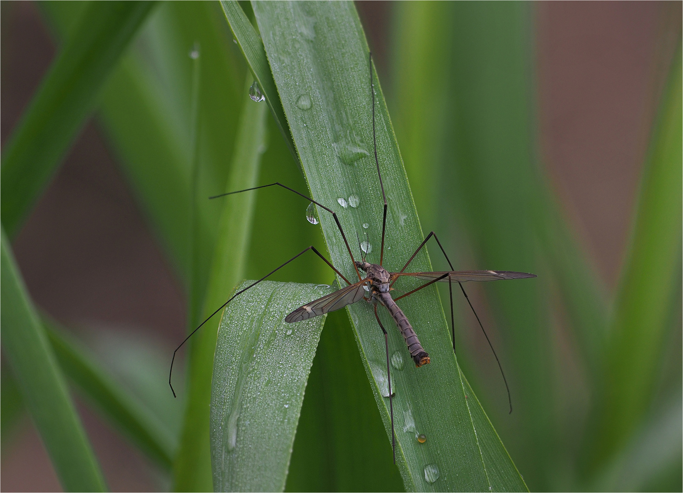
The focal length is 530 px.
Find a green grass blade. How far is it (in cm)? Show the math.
Position in the image: (219, 293)
Endpoints: (181, 490), (254, 102)
Span in the image = √((254 − 181)² + (490 − 102)²) = 395 px
True span ≈ 6.0 cm
Depth = focal length × true span / span in the image = 530 × 6.0 / 395 = 8.1 cm
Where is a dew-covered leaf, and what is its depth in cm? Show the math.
Position in the image: (260, 383)
Endpoints: (241, 490), (278, 283)
Span in the image = √((278 − 241)² + (490 − 283)²) = 210 px
True span ≈ 2.5 cm
Depth = focal length × true span / span in the image = 530 × 2.5 / 210 = 6.3 cm
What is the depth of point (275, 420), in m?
0.062
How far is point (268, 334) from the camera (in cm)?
7.0
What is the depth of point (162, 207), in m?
0.114
